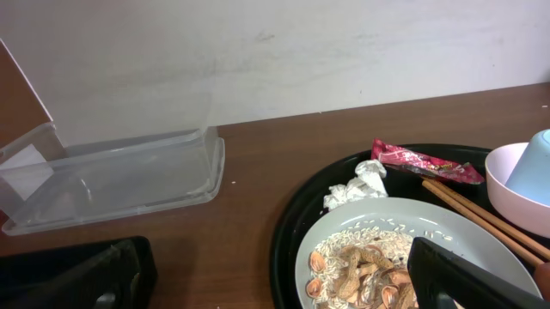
[request] Is the claim 'the bowl near (526, 213) is not on the left side of the photo' correct? Return JSON.
[reply] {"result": "yes"}
[request] Which way does the rice near (394, 243) travel if it's shoved outward, away from the photo's middle, left or right? Return JSON.
[reply] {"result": "right"}
